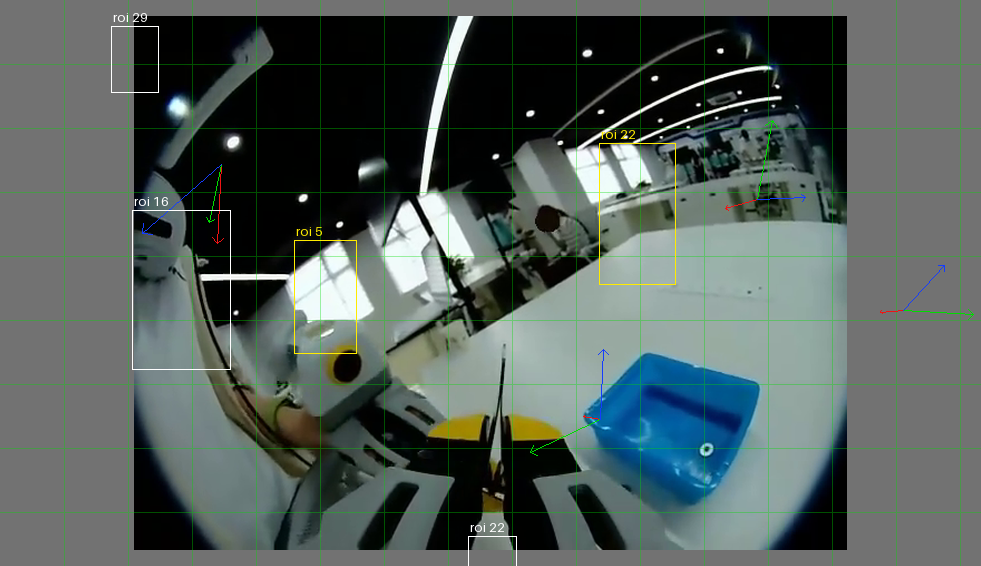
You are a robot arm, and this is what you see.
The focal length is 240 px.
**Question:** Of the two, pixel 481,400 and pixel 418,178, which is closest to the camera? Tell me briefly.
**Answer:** It looks like pixel 481,400 is nearer.

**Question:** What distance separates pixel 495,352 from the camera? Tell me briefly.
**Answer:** Looks like 58.4 centimetres.

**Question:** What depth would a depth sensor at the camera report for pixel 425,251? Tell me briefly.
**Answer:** 92.8 centimetres or so.

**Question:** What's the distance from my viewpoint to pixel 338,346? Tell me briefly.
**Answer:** It's 12.1 centimetres away.

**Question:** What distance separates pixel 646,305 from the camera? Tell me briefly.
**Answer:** Pixel 646,305 sits about 42.7 centimetres away.

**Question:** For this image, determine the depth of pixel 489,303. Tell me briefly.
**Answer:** Roughly 305.2 centimetres from the viewpoint.

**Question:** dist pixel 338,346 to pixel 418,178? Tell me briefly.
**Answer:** I get 416.4 centimetres.

